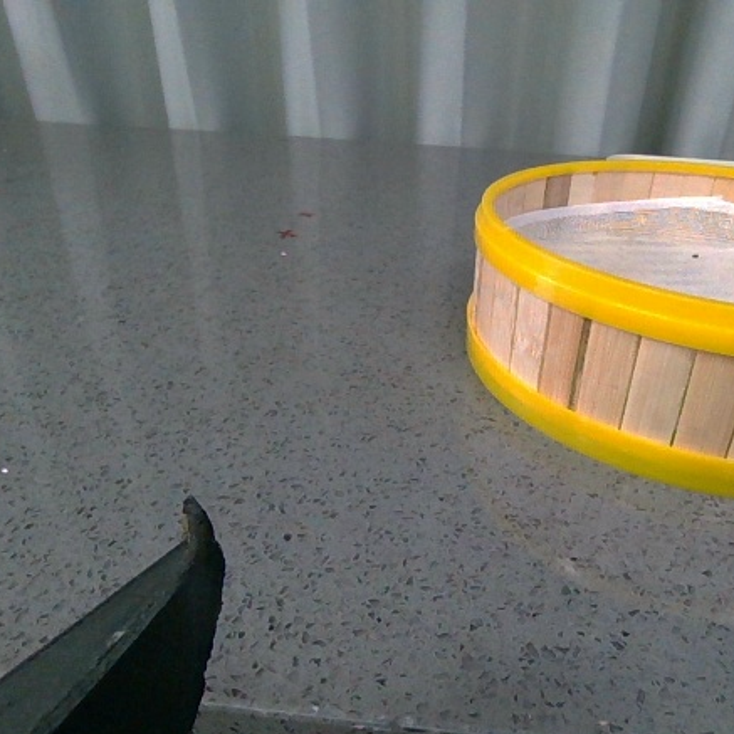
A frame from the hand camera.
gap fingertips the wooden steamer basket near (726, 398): 5.6 in
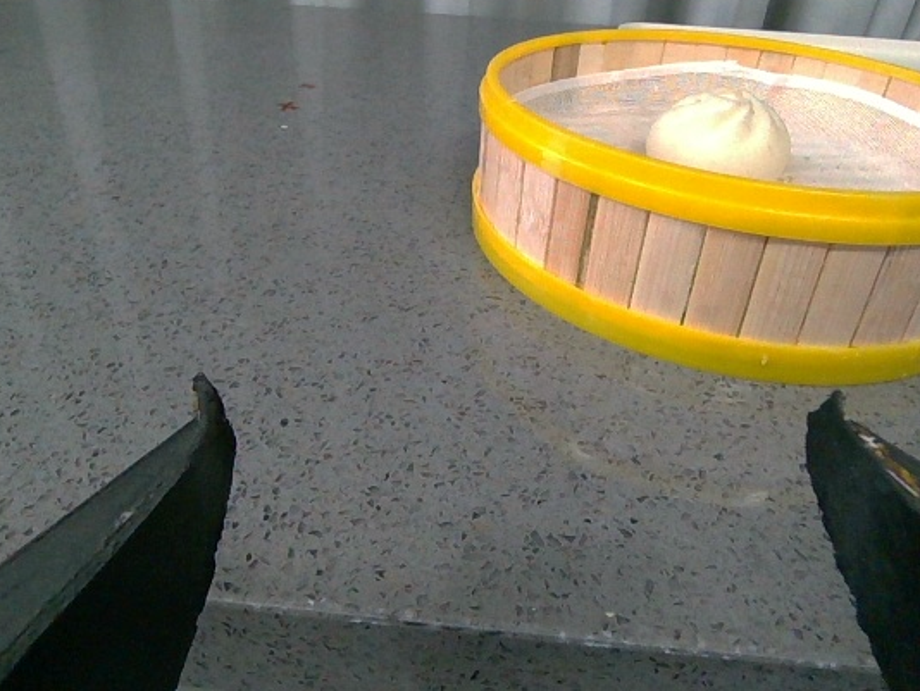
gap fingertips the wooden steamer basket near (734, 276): 5.5 in
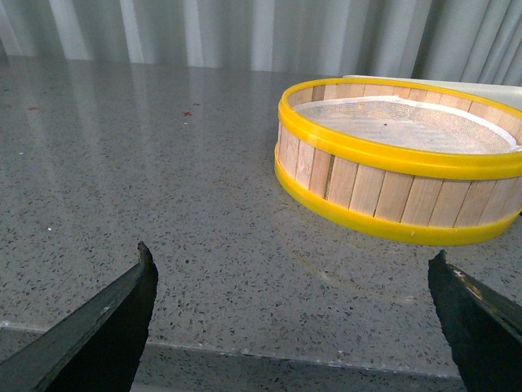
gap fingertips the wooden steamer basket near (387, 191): 5.5 in
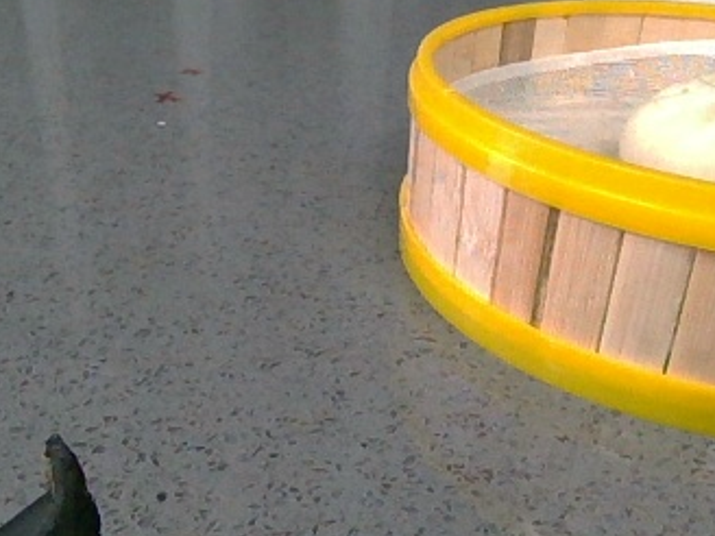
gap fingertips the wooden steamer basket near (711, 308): 5.4 in
